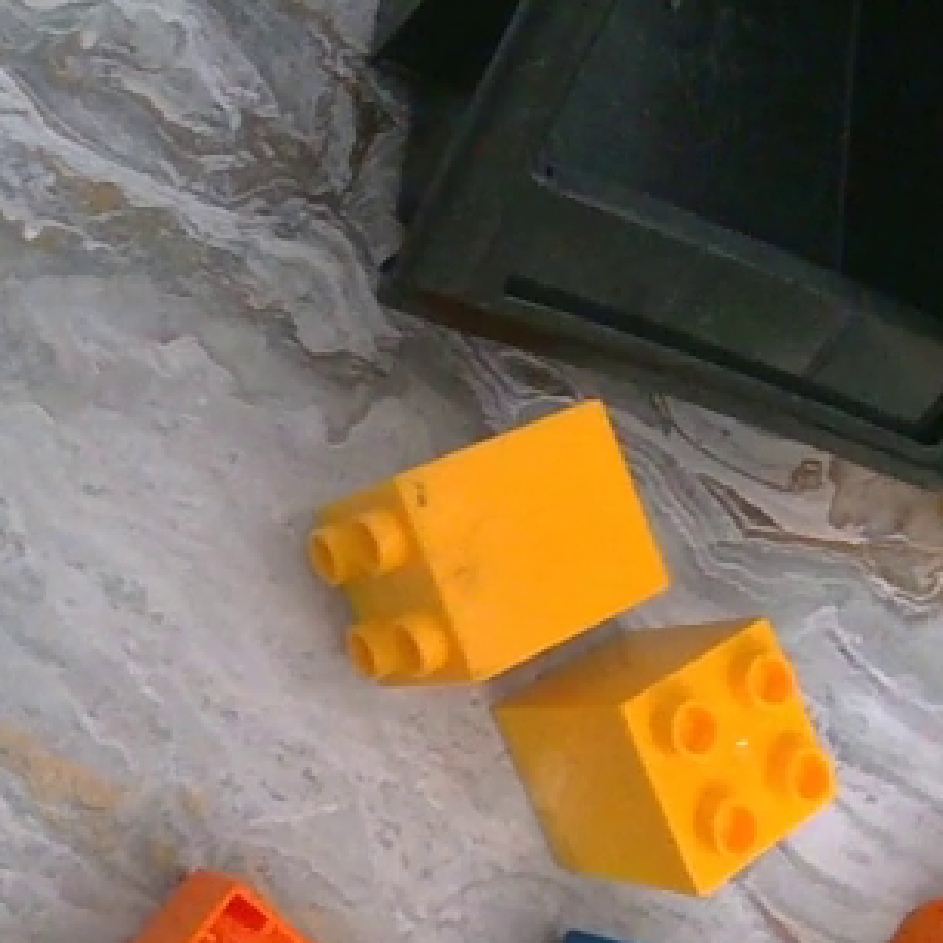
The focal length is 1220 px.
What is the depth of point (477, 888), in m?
0.20
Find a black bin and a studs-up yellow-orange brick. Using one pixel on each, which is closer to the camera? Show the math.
Black bin: pixel (820, 134), depth: about 25.6 cm
Studs-up yellow-orange brick: pixel (505, 545), depth: about 17.6 cm
Comparison: 17.6 < 25.6
Closer: studs-up yellow-orange brick
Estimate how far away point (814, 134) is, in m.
0.26
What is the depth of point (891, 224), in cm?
24.2
